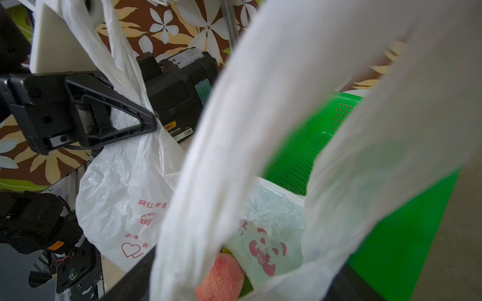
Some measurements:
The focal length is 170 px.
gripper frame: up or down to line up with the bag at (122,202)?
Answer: Shift down.
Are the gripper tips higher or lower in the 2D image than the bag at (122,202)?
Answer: The gripper tips are lower in the 2D image.
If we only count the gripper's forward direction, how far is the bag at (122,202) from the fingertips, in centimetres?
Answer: Estimated 7.3cm.
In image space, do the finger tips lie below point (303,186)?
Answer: Yes.
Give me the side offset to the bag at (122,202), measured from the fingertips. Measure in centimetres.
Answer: Roughly 12.5cm left.
